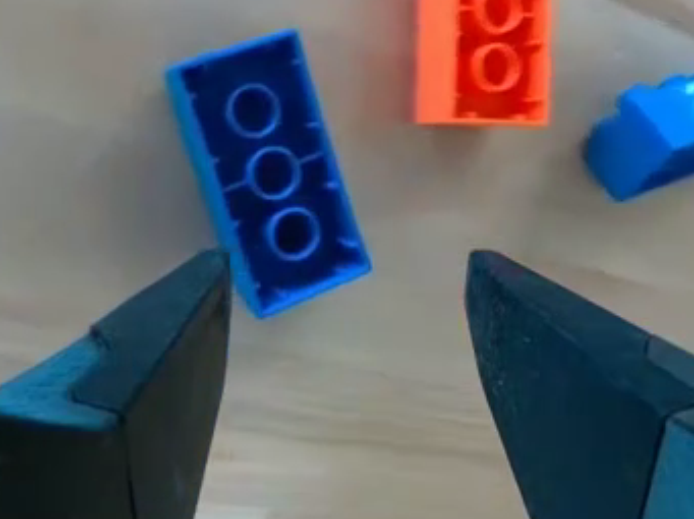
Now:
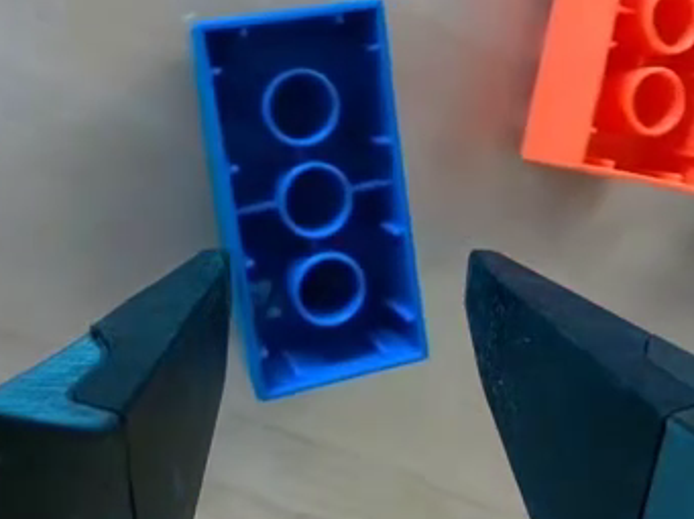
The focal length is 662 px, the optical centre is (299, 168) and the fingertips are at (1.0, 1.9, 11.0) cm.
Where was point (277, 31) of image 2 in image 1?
[228, 62]
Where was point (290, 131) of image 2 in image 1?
[248, 128]
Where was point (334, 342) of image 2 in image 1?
[304, 272]
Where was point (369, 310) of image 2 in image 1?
[325, 244]
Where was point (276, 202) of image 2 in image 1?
[247, 179]
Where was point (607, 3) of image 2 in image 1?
[451, 5]
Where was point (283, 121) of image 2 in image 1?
[243, 121]
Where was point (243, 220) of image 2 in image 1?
[226, 195]
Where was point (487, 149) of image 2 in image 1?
[388, 120]
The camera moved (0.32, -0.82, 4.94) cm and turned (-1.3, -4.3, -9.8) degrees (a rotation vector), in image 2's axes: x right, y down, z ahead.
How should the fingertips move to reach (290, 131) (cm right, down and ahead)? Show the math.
Match in image 1: (248, 128)
Lens distortion: small
Without the rotation = (248, 128) rotated by (1.3, 4.3, 9.8) degrees = (306, 109)
Disparity in y = 109 - 131 = -22 px
Pixels from centre = 109 - 168 = -59 px
Depth = (focal length * move down - pixels from centre * move ahead) / disparity = (662 * (-0.82) - (-59) * 4.94) / (-22) = (-542.84 - (-291.46)) / (-22) = -251.38 / (-22) = 11.4 cm
Right of the camera = (x - centre x) * depth / focal length = (290 - 299) * 11.4 / 662 = -0.2 cm
Down from the camera = (y - centre y) * depth / focal length = (131 - 168) * 11.4 / 662 = -0.6 cm
Offset = (right, down, depth) - fingertips = (-0.2, -0.6, 11.4) - (1.0, 1.9, 11.0) = (-1.2, -2.5, 0.4) cm
Between the fingers? no
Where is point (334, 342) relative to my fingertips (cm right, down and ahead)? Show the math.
Match in image 1: (304, 272)
Lens distortion: small
Without the rotation = (304, 272) rotated by (1.3, 4.3, 9.8) degrees = (337, 261)
Disparity in y = 261 - 342 = -81 px
Pixels from centre = 261 - 168 = 93 px
Depth = (focal length * move down - pixels from centre * move ahead) / disparity = (662 * (-0.82) - 93 * 4.94) / (-81) = (-542.84 - 459.42) / (-81) = -1002.26 / (-81) = 12.4 cm
Right of the camera = (x - centre x) * depth / focal length = (334 - 299) * 12.4 / 662 = 0.7 cm
Down from the camera = (y - centre y) * depth / focal length = (342 - 168) * 12.4 / 662 = 3.3 cm
Offset = (right, down, depth) - fingertips = (0.7, 3.3, 12.4) - (1.0, 1.9, 11.0) = (-0.3, 1.4, 1.4) cm
Between the fingers? maybe
